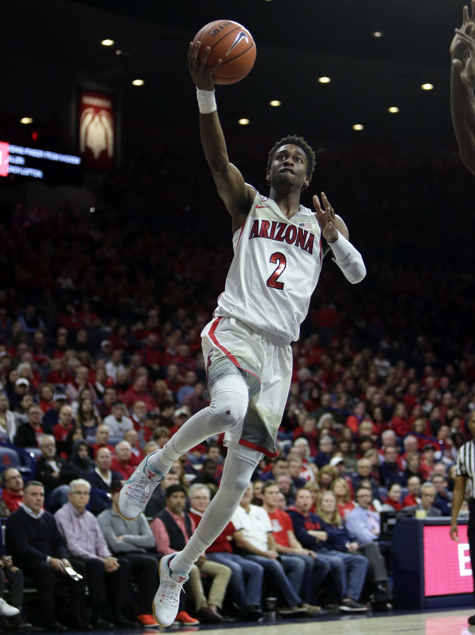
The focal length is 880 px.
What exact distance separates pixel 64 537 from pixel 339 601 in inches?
128

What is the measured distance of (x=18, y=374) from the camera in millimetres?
11031

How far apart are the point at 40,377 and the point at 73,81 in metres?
8.92

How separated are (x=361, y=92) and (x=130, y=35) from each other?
5.61m

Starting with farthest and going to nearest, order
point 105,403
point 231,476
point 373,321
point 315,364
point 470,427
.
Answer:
point 373,321, point 315,364, point 105,403, point 470,427, point 231,476

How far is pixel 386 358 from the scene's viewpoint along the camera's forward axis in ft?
61.2

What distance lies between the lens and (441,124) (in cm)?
2152

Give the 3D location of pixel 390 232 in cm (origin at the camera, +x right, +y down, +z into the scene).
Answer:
(387, -216, 2236)

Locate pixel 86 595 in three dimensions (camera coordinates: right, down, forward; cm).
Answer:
(-137, 253, 802)

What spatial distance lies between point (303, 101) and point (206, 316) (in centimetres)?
653

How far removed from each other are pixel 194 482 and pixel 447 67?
1233cm

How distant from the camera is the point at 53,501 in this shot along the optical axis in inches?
339

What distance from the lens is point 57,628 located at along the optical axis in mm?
7617

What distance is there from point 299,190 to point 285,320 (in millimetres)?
770

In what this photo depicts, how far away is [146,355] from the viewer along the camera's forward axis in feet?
46.3

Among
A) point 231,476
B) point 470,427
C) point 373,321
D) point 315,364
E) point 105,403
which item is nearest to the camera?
point 231,476

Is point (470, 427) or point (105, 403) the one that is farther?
point (105, 403)

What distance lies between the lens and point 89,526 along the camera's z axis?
819 centimetres

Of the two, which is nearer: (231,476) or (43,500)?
(231,476)

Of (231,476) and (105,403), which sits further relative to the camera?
(105,403)

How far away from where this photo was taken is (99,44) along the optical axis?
1752 centimetres

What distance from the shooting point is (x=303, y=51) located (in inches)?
711

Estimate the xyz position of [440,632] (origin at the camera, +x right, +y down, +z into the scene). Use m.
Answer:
(1.29, 2.00, 5.60)
